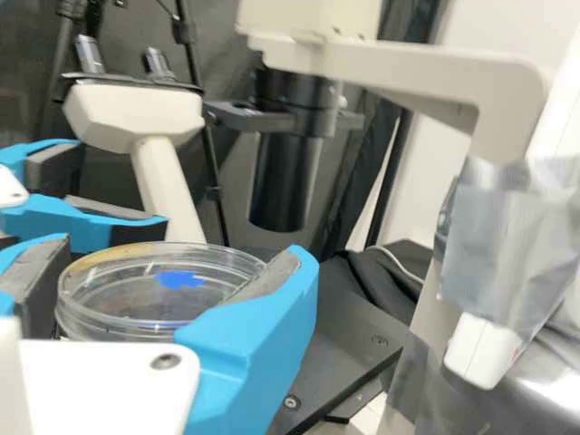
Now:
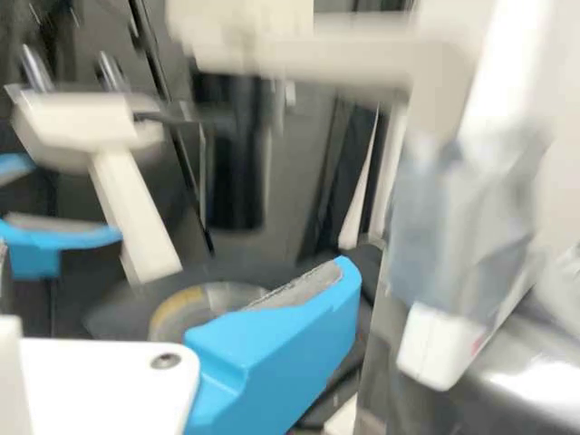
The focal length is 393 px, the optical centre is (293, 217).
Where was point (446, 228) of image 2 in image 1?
[503, 245]
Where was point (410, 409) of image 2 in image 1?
[443, 407]
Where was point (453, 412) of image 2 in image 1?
[486, 413]
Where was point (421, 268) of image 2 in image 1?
[475, 279]
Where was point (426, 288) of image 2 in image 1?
[478, 298]
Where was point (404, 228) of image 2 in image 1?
[460, 241]
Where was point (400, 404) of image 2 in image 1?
[432, 402]
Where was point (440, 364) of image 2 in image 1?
[486, 367]
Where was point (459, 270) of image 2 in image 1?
[512, 284]
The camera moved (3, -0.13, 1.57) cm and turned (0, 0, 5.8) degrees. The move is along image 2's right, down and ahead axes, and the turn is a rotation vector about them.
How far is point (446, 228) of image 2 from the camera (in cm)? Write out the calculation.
Match in image 1: (503, 245)
Lens distortion: small
Without the rotation = (503, 245) rotated by (0, 0, -5.8) degrees = (505, 224)
Parallax in x = 505 - 446 = 59 px
Pixels from centre = 505 - 293 = 212 px
Depth = (focal length · move right - pixels from centre · move ahead) / parallax = (393 · 3 - 212 · 1.57) / 59 = (1179 - 332.84) / 59 = 846.16 / 59 = 14.3 cm
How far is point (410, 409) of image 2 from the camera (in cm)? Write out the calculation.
Match in image 1: (443, 407)
Lens distortion: small
Without the rotation = (443, 407) rotated by (0, 0, -5.8) degrees = (461, 391)
Parallax in x = 461 - 410 = 51 px
Pixels from centre = 461 - 293 = 168 px
Depth = (focal length · move right - pixels from centre · move ahead) / parallax = (393 · 3 - 168 · 1.57) / 51 = (1179 - 263.76) / 51 = 915.24 / 51 = 17.9 cm
